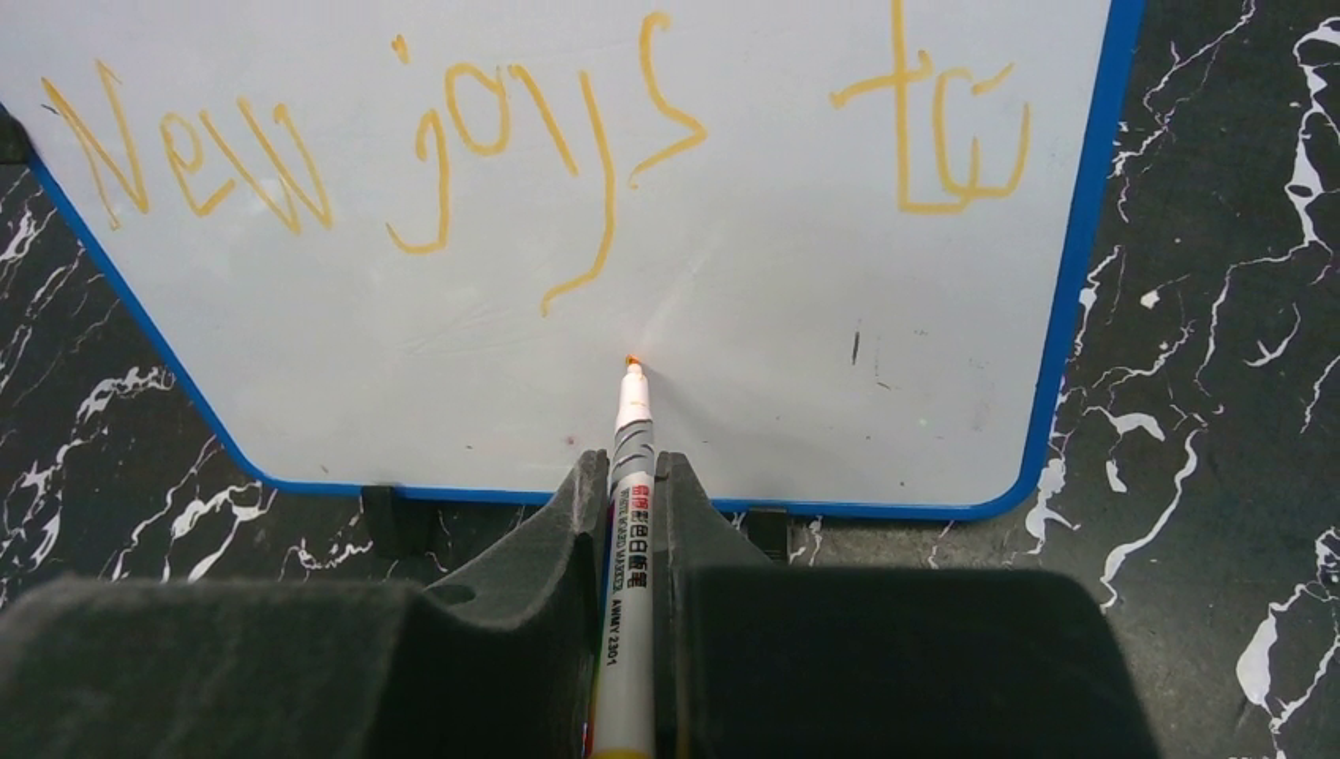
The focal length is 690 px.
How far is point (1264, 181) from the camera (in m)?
0.248
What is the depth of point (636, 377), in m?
0.196
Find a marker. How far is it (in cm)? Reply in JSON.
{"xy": [626, 707], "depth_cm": 8.3}
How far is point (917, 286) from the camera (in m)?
0.177
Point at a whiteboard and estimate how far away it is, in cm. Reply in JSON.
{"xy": [416, 201], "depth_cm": 19.1}
